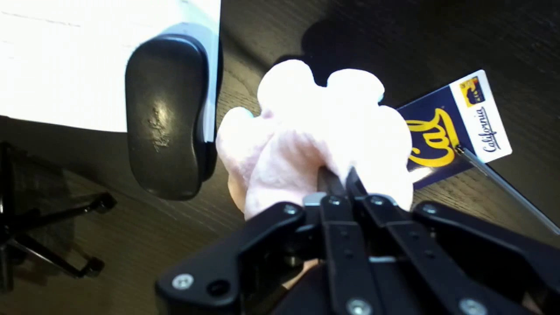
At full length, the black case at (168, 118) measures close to 0.175 meters.
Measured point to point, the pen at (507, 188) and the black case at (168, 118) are 0.353 meters apart.
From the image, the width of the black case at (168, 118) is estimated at 0.084 meters.
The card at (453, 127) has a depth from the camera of 0.316 meters.
